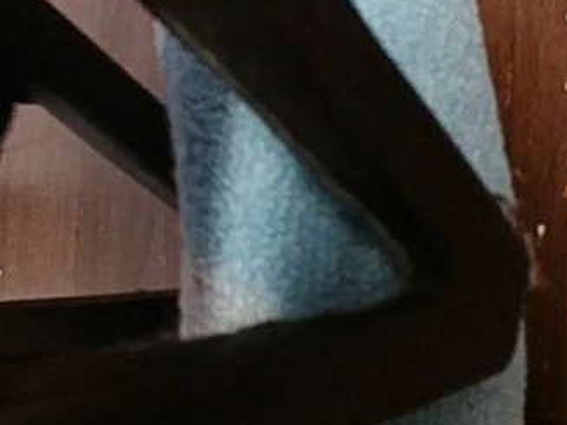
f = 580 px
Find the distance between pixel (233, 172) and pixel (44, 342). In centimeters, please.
3.9

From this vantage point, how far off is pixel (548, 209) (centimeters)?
9.0

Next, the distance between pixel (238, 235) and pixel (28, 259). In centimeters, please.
19.8

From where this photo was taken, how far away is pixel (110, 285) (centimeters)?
18.4

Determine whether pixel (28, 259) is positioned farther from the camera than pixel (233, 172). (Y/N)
Y.

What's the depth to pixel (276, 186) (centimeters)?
6.5

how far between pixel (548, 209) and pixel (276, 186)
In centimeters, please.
5.1

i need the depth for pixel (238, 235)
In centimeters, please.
6.6

